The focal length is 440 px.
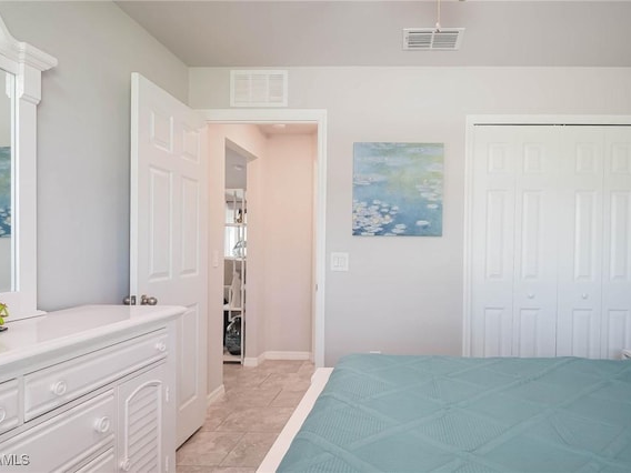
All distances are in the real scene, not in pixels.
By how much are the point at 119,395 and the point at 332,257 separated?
184cm

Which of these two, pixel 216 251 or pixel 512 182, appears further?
pixel 216 251

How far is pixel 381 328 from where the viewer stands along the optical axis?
124 inches

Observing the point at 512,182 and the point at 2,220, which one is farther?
the point at 512,182

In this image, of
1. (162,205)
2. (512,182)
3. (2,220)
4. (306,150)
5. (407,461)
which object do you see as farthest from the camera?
(306,150)

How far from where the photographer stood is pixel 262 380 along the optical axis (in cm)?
415

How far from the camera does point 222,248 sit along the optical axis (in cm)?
389

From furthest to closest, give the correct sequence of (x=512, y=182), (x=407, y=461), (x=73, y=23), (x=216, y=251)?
(x=216, y=251), (x=512, y=182), (x=73, y=23), (x=407, y=461)

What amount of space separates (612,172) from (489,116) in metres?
0.95

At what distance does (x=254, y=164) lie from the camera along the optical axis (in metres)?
4.62

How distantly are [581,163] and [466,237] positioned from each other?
0.96 meters

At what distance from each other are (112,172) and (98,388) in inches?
49.1

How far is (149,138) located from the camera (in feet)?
7.94

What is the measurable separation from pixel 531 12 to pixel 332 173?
1.51 metres

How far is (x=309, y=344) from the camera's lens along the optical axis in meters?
4.91

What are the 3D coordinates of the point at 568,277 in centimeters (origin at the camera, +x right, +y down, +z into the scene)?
(179, 29, 313)

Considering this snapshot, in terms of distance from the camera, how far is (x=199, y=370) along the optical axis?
303 cm

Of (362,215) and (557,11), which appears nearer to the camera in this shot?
(557,11)

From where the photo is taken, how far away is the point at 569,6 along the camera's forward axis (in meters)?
2.30

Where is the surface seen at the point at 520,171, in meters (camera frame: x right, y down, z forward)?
(1.46, -0.46, 3.13)

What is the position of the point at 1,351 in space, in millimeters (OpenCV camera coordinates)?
(-844, 309, 1159)

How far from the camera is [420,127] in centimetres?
316

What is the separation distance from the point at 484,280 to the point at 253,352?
8.42 feet
